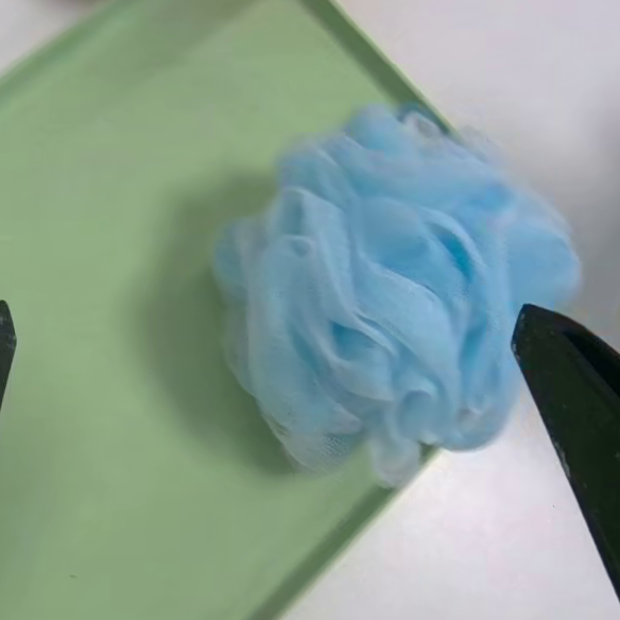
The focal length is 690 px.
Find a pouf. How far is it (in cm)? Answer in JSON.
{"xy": [395, 290], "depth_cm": 22.8}
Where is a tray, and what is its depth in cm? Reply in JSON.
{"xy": [46, 280], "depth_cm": 31.8}
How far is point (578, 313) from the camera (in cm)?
35.5
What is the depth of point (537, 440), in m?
0.34
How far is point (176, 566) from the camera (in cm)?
30.6
